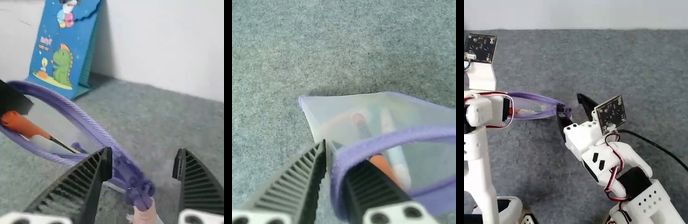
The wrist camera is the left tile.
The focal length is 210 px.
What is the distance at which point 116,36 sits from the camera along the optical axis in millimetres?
536

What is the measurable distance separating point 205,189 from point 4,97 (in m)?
0.162

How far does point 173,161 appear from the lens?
34.4 cm

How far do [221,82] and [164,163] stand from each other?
0.742 feet

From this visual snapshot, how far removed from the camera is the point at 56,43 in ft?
1.870

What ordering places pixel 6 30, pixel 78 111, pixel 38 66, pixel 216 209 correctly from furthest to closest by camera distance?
pixel 6 30 > pixel 38 66 > pixel 78 111 > pixel 216 209

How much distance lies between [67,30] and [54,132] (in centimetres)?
26.8

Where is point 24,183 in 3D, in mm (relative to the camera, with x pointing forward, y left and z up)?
(359, 142, -116)

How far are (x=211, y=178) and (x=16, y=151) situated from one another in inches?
15.93

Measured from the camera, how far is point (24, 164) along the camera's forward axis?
39.2 centimetres

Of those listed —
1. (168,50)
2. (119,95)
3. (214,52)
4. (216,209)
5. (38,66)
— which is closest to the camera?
(216,209)

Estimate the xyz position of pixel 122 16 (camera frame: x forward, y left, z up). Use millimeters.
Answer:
(497, -24, 226)

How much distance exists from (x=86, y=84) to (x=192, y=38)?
280mm

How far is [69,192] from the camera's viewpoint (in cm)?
9.4

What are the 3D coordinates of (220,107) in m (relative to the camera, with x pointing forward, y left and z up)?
(0.437, -0.233, 0.010)

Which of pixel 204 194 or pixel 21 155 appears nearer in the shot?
pixel 204 194

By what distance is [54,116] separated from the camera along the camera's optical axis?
50.2 centimetres

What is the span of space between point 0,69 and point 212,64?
39.73 inches

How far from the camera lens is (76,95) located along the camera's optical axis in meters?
0.543

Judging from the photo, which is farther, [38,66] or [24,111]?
[38,66]

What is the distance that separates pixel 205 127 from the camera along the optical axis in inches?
15.56

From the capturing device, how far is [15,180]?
36.7cm

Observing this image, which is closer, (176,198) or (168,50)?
(176,198)
